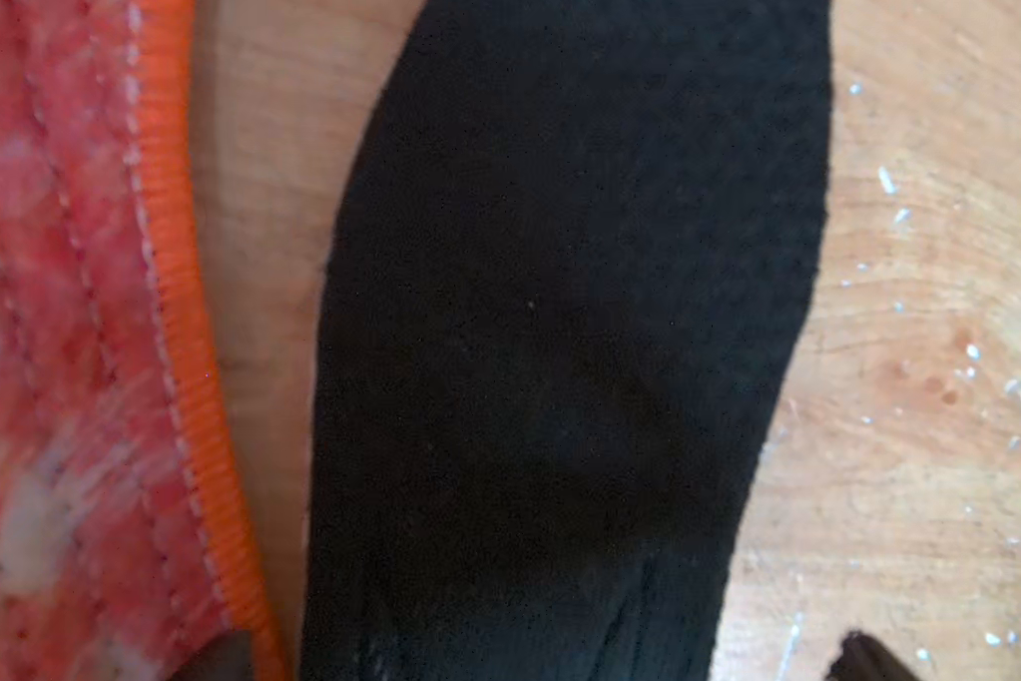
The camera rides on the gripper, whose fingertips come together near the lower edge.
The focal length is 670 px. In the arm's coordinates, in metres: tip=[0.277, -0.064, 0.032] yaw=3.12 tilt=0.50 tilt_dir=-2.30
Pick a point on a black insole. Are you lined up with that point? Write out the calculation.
Black insole: at (573, 249)
Spot straight below the gripper: (516, 633)
Error right in the image ≈ 0.011 m
Error up in the image ≈ 0.055 m
Image right, in the arm's axes = (cos(yaw), sin(yaw)) = (cos(3.12), sin(3.12)) = (-1.000, 0.022)
Image up, in the arm's axes = (-sin(yaw), cos(yaw)) = (-0.022, -1.000)
Move = error right × image right + error up × image up = 0.011 × (-1.000, 0.022) + 0.055 × (-0.022, -1.000) = (-0.012, -0.055) m
New position = tip + move = (0.277, -0.064) + (-0.012, -0.055) = (0.265, -0.119) m
Length of the move = √((-0.012)² + (-0.055)²) = 0.056 m
Lined up (within 0.02 m)? 0.056 ≥ 0.02, so no
